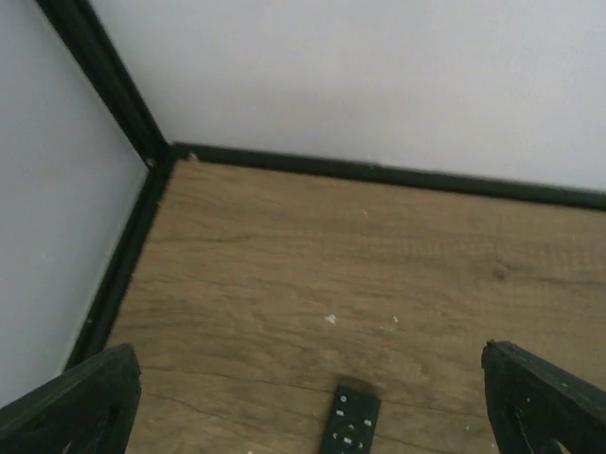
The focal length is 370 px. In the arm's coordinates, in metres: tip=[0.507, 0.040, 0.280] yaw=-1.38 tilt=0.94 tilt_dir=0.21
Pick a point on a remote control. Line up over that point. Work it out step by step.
Remote control: pixel (354, 413)
Where the gripper would land: (315, 414)
Offset right in the picture ≈ 0.034 m
Offset up in the picture ≈ 0.000 m
Picture right, in the arm's axes = (cos(yaw), sin(yaw)) = (cos(-1.38), sin(-1.38)) = (0.190, -0.982)
Picture up, in the arm's axes = (-sin(yaw), cos(yaw)) = (0.982, 0.190)
Move = offset right · picture right + offset up · picture up = 0.034 · (0.190, -0.982) + 0.000 · (0.982, 0.190) = (0.006, -0.033) m
New position = tip + move = (0.507, 0.040) + (0.006, -0.033) = (0.513, 0.007) m
Distance to move = √(0.006² + (-0.033)²) = 0.034 m
Lined up already (within 0.02 m)? 0.034 ≥ 0.02, so no
